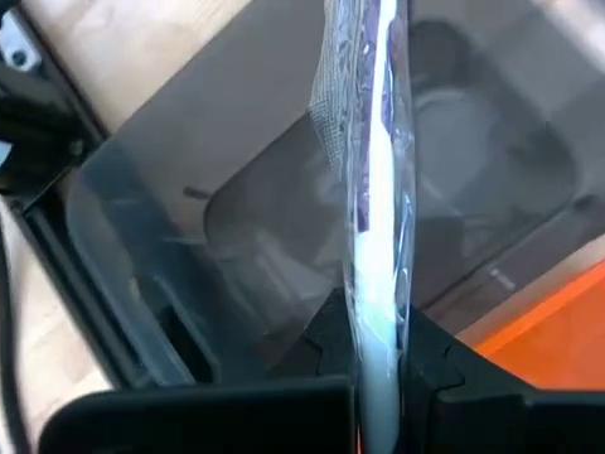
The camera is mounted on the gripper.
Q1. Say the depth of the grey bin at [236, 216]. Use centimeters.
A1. Maybe 23.8 centimeters.

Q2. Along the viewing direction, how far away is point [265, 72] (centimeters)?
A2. Depth: 23.6 centimeters.

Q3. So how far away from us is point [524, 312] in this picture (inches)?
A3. It's about 7.4 inches away.

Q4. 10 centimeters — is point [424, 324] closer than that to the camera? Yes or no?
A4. yes

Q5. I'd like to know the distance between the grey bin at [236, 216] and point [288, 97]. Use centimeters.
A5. About 7.3 centimeters.

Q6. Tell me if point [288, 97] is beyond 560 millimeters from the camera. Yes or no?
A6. no

